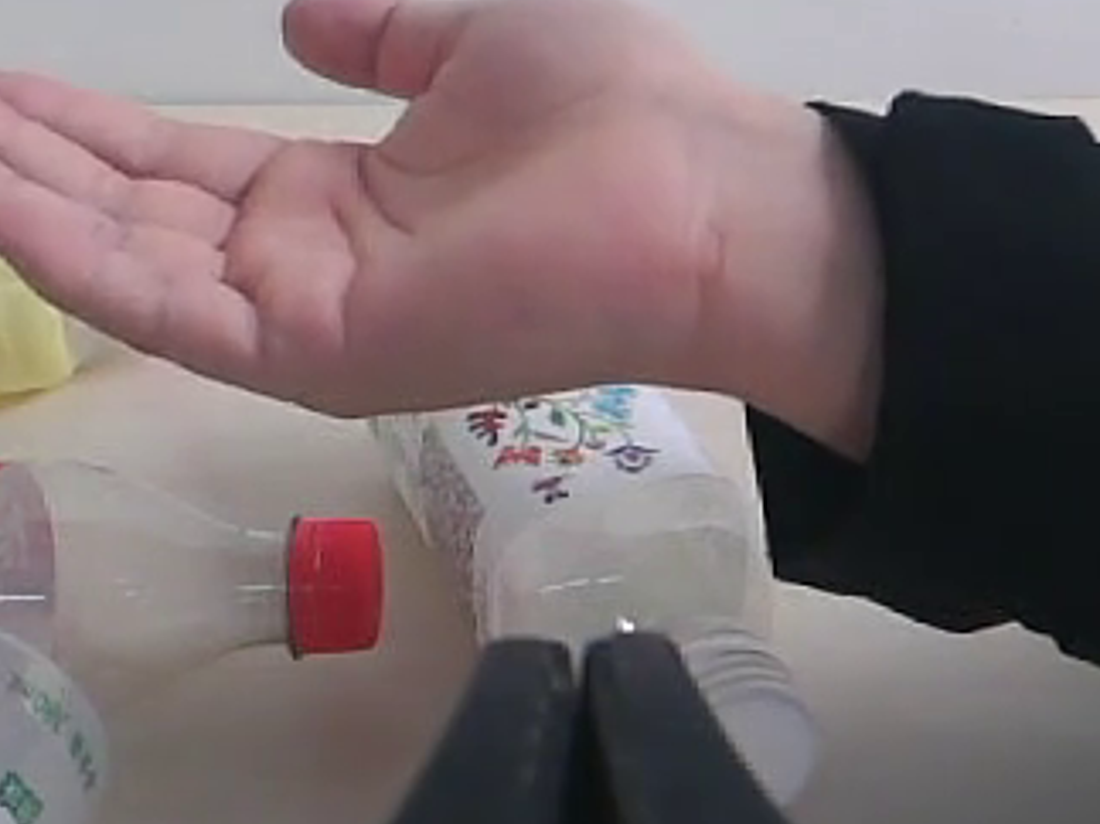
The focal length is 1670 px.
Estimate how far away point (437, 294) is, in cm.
25.3
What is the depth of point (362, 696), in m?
0.40
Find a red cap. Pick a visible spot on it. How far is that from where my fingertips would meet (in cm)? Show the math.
Where the fingertips would meet: at (579, 765), depth ≈ 12.0 cm
Red cap: at (332, 549), depth ≈ 36.0 cm
Forward = object depth - fingertip depth = 36.0 - 12.0 = 24.0 cm
Right of the fingertips ≈ -5.0 cm
Down from the fingertips ≈ 2.1 cm
Distance = √(forward² + right² + down²) = √(24.0² + (-5.0)² + 2.1²) = 24.6 cm
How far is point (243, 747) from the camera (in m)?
0.39
